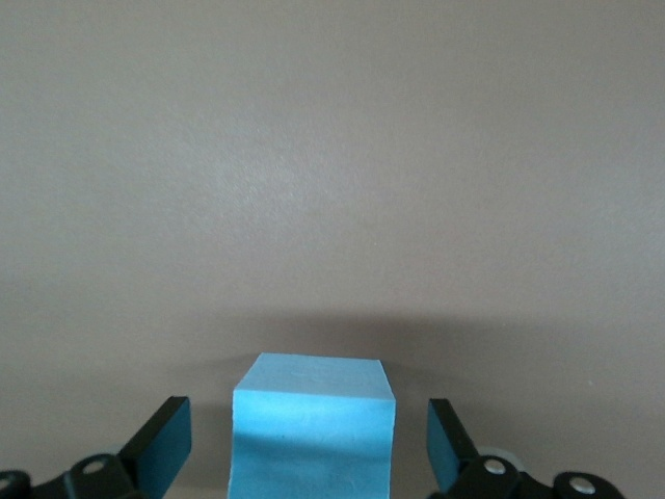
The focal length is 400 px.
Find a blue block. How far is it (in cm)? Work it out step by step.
Pixel: (313, 416)
Edges: (233, 425), (391, 432)
Apparent size = √((391 − 233)² + (432 − 425)²) = 158 px
Physical size ≈ 5.7 cm
Depth = focal length × physical size ÷ apparent size = 400 × 5.7 ÷ 158 = 14.4 cm
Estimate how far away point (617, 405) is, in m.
0.200
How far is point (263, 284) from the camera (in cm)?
19.7
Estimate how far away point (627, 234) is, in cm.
19.8
